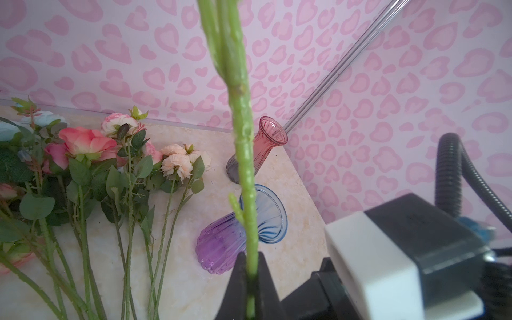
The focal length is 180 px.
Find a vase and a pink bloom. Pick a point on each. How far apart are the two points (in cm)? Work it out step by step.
Vase: at (221, 239), depth ~ 35.9 cm
Pink bloom: at (84, 141), depth ~ 34.6 cm
Difference across the image ~ 32.0 cm
Depth difference = 35.9 - 34.6 = 1.3 cm
Distance = sqrt(difference across the image**2 + depth difference**2) = sqrt(32.0**2 + 1.3**2) = 32.0 cm
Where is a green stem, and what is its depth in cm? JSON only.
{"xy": [43, 224], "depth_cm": 27.9}
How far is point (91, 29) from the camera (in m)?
0.376
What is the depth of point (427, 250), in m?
0.061
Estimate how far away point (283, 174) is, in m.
0.789
